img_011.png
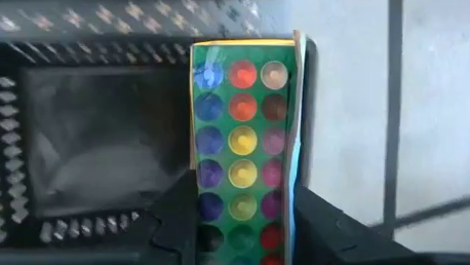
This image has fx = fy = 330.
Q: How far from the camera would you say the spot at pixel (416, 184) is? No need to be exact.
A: Approx. 1.6m.
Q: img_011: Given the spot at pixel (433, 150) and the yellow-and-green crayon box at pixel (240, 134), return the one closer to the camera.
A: The yellow-and-green crayon box at pixel (240, 134).
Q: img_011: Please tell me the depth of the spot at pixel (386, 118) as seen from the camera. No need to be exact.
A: Approx. 1.5m.
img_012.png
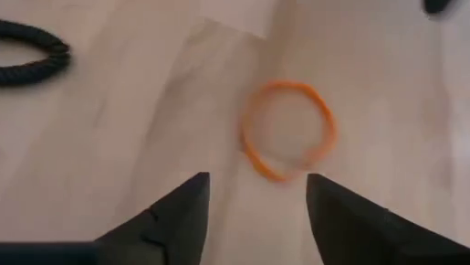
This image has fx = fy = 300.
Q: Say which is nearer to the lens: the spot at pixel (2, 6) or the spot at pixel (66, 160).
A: The spot at pixel (66, 160).
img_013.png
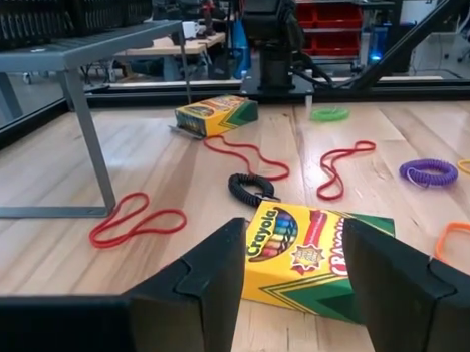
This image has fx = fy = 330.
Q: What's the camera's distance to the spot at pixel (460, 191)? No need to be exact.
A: Approx. 0.3m.
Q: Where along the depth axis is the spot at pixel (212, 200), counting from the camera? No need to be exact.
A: Approx. 0.3m.
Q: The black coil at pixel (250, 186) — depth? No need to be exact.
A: Approx. 0.3m.
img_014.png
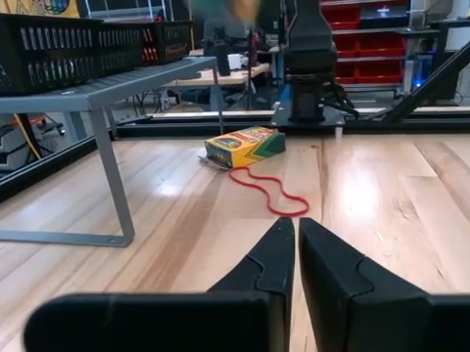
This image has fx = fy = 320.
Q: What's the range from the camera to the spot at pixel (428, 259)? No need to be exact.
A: Approx. 0.2m.
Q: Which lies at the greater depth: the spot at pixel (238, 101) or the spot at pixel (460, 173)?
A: The spot at pixel (238, 101).
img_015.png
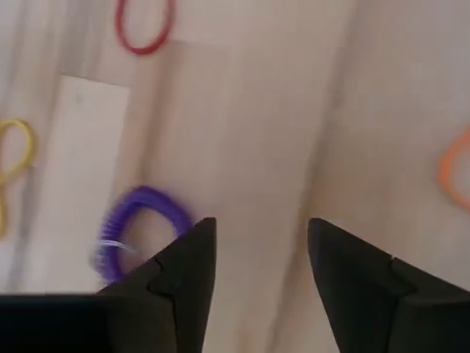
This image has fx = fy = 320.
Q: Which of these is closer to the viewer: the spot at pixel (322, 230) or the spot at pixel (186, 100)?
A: The spot at pixel (322, 230).
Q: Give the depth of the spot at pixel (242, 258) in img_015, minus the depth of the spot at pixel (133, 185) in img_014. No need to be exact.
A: -0.3m.
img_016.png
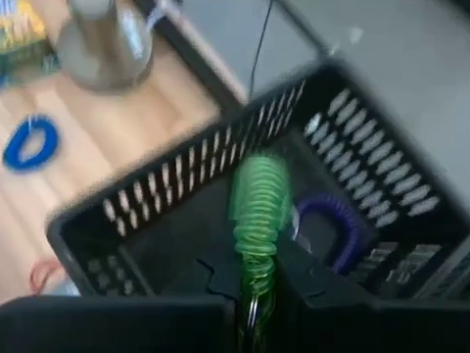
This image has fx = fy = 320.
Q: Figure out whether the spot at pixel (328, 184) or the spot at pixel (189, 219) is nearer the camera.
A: The spot at pixel (189, 219).
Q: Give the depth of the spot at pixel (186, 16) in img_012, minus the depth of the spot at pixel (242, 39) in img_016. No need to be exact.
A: -1.3m.
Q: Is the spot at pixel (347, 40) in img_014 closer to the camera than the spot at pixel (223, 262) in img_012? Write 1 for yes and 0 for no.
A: 0
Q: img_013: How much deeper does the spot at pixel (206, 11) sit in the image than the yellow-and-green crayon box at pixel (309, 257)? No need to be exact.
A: Approx. 1.9m.
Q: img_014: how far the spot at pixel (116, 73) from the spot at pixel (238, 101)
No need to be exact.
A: Approx. 2.1m.
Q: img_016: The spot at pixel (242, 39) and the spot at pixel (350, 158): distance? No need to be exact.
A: Approx. 1.4m.
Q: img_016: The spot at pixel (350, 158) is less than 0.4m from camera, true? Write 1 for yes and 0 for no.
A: 1
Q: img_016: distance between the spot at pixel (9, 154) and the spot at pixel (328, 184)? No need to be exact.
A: Approx. 0.3m.
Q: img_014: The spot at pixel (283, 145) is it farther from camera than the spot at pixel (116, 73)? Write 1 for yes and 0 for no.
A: 1
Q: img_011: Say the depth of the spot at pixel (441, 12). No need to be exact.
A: Approx. 1.5m.
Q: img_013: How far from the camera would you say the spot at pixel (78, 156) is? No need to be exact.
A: Approx. 0.4m.
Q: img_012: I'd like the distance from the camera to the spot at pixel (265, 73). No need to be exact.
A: Approx. 0.2m.
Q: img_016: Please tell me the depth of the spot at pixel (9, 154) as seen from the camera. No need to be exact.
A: Approx. 0.3m.
